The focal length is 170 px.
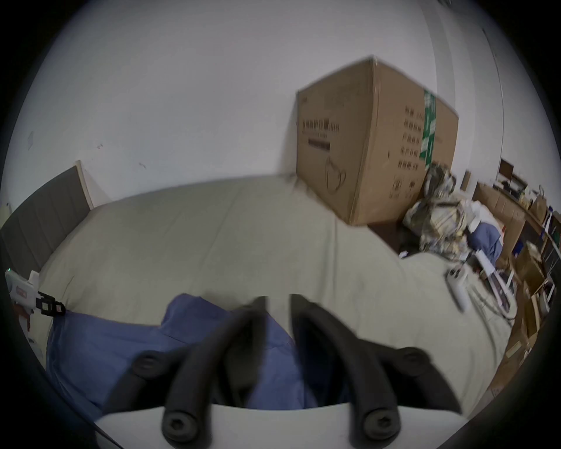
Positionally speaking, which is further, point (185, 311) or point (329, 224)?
point (329, 224)

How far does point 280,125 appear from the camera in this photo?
0.802 meters

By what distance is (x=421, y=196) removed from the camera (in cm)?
45.4

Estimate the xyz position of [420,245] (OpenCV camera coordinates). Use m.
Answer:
(0.403, 0.060, 0.367)

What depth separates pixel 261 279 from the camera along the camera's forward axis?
1.019 ft

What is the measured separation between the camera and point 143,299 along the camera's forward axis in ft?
0.784

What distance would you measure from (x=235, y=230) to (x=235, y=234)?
20mm

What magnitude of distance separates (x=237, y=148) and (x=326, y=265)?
769 mm

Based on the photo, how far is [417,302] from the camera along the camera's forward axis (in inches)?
9.45

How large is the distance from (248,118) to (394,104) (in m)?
0.700

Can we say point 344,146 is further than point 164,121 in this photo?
No

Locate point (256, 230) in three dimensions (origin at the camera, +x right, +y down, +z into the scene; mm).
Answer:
(-66, 15, 451)

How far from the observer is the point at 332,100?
444 mm

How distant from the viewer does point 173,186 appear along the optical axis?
831 mm

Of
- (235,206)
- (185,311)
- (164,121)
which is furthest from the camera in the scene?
(164,121)

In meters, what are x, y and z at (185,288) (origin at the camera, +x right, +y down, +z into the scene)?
(-0.189, 0.126, 0.278)

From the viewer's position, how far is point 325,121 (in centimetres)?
52.0

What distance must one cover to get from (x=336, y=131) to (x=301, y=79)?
0.529 meters

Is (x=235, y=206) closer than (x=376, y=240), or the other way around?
(x=376, y=240)

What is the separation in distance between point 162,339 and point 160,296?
0.357ft

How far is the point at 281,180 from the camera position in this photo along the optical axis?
82.8 cm

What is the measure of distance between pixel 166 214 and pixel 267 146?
0.623 meters

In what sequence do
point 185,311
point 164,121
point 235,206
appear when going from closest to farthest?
point 185,311
point 235,206
point 164,121
